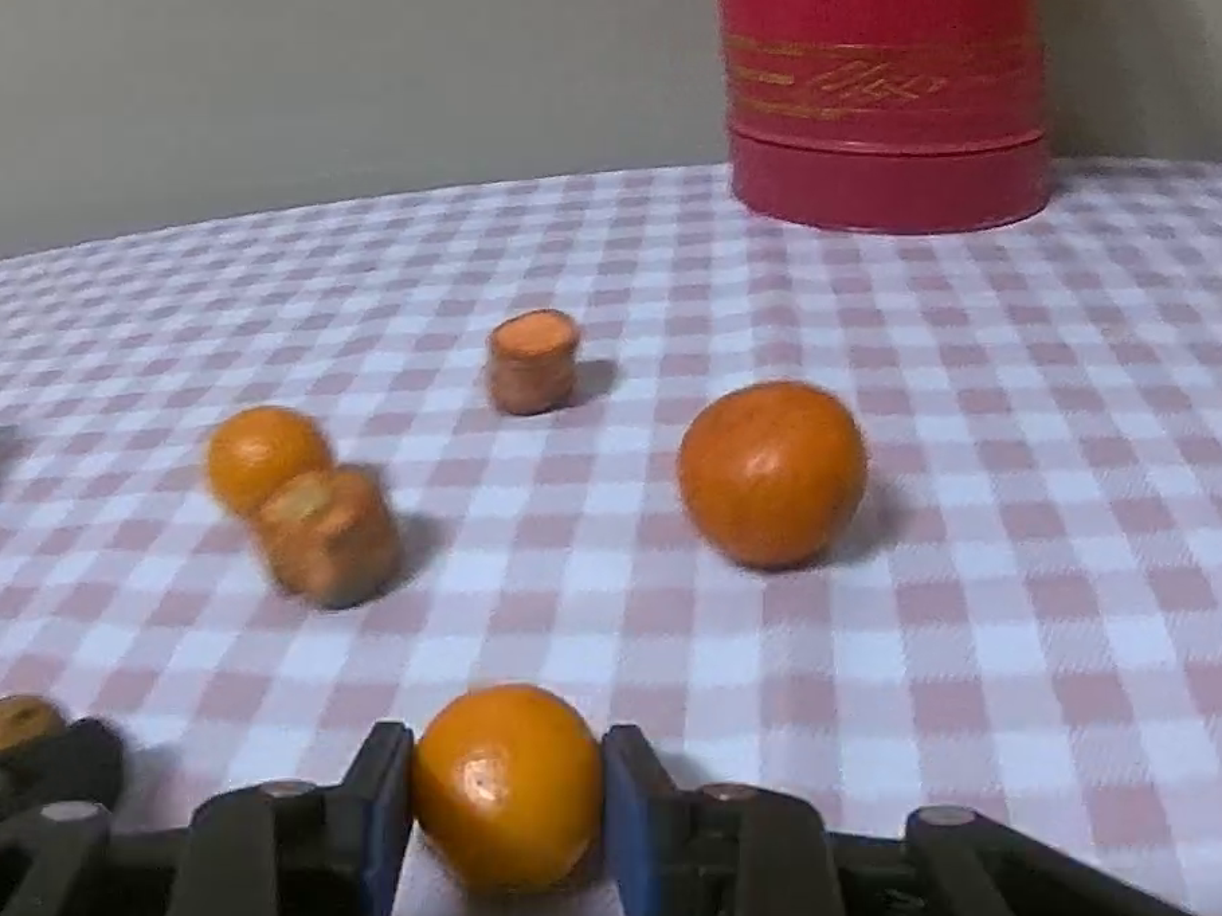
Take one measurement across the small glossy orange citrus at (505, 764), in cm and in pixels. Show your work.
Real span ≈ 2.9 cm
Edge pixels: (503, 685), (510, 893)
Span in the image = √((510 − 503)² + (893 − 685)²) = 208 px
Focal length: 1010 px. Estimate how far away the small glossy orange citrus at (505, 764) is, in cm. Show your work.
Distance from the camera = focal length × real span ÷ span in the image = 1010 × 2.9 ÷ 208 = 14.1 cm
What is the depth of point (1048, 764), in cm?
15.5
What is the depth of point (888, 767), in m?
0.16
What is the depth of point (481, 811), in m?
0.13
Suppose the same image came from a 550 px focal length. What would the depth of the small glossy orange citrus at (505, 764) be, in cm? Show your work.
Distance from the camera = focal length × real span ÷ span in the image = 550 × 2.9 ÷ 208 = 7.7 cm
